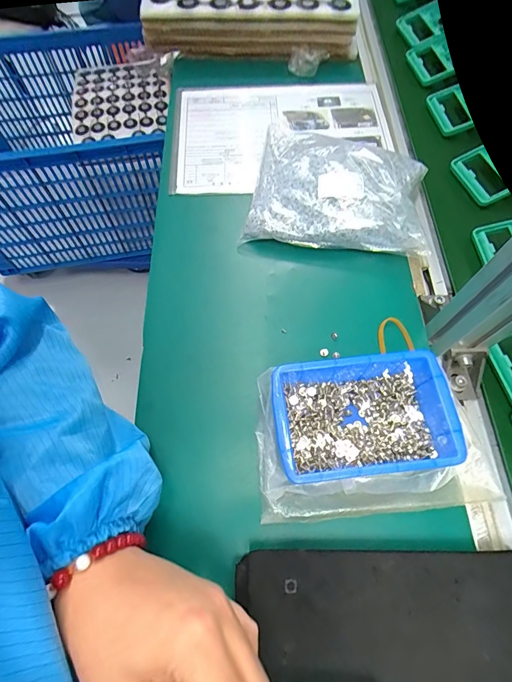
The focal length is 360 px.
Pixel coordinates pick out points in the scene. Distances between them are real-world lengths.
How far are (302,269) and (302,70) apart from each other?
365mm

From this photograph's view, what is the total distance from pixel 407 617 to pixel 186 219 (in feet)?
1.458

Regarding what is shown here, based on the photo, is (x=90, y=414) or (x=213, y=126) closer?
(x=90, y=414)

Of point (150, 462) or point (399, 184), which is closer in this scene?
point (150, 462)

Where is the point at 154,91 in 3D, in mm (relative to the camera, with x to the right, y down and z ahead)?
(-260, -639, 932)

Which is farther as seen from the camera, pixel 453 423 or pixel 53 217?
pixel 53 217

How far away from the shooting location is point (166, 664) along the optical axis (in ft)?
0.573

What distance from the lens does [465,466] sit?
1.058 ft

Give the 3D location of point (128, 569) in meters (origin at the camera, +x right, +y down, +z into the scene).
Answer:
(-0.075, 0.134, 0.213)

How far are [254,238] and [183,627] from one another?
0.367m

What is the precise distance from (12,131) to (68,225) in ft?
1.517

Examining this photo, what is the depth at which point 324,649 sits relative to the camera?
258 millimetres

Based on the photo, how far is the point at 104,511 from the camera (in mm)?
224

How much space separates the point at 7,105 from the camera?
41.33 inches

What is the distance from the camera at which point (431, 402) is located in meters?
0.335

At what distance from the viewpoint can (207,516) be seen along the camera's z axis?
14.39 inches

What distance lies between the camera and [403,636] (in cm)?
26.1

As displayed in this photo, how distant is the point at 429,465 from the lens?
0.289m

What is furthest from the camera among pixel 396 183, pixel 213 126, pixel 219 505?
pixel 213 126

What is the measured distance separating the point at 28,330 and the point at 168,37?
531 millimetres

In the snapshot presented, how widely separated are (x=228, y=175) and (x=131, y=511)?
1.385ft

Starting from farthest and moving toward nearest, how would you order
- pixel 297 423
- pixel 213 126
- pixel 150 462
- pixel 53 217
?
pixel 53 217
pixel 213 126
pixel 297 423
pixel 150 462

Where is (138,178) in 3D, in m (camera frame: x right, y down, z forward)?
(-0.291, -0.405, 0.904)
